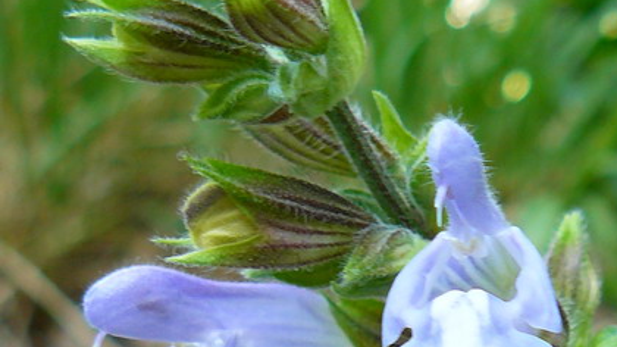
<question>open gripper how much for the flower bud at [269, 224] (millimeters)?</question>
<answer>Approximately 7 millimeters.</answer>
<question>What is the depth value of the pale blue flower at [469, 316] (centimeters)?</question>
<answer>Approximately 11.4 centimeters.</answer>
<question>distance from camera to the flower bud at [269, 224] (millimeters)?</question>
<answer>Approximately 125 millimeters.</answer>
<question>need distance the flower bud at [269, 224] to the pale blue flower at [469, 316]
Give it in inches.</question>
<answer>Approximately 0.8 inches.</answer>
